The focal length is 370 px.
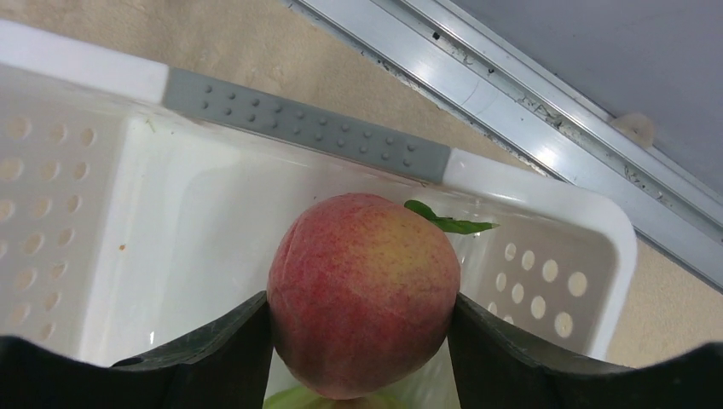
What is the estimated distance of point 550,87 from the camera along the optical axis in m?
0.21

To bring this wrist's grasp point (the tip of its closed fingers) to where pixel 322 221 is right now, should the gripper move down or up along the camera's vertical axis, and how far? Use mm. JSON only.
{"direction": "up", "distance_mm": 32}

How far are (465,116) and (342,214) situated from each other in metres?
0.12

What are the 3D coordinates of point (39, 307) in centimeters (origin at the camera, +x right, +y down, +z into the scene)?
(-15.5, 4.6, 17.2)

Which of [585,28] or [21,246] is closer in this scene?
[21,246]

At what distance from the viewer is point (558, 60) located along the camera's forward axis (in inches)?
8.22

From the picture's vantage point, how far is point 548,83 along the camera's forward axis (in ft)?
0.70

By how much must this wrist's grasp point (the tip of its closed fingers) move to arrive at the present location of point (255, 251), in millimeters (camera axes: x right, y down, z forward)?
(-54, -15, 39)

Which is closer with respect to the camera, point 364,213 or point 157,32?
point 364,213

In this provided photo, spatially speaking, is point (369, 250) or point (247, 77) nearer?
point (369, 250)

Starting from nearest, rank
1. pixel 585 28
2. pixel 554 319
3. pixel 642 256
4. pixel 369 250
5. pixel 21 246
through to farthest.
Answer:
pixel 369 250, pixel 554 319, pixel 21 246, pixel 585 28, pixel 642 256

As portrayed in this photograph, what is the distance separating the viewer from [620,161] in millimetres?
216

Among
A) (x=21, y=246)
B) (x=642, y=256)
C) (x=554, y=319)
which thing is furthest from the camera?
(x=642, y=256)

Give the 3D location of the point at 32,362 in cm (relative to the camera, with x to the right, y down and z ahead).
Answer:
(-3.6, 1.6, 3.9)

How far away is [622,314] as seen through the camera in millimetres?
205

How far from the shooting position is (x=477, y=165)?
10.6 cm

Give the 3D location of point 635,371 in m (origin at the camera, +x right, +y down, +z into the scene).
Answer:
(0.032, 0.019, 0.043)

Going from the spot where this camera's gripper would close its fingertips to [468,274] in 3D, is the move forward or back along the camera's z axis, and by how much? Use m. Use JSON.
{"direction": "forward", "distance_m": 0.044}

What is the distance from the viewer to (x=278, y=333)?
11.5cm

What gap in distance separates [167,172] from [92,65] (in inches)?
3.50

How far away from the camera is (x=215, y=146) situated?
0.588 ft

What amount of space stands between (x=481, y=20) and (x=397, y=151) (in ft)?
0.50

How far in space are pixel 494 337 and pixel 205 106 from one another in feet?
0.31

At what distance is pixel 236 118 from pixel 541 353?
9.4 centimetres

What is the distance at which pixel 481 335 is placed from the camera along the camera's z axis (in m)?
0.10

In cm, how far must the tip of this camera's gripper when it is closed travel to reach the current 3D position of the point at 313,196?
6.3

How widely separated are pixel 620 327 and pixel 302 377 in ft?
0.61
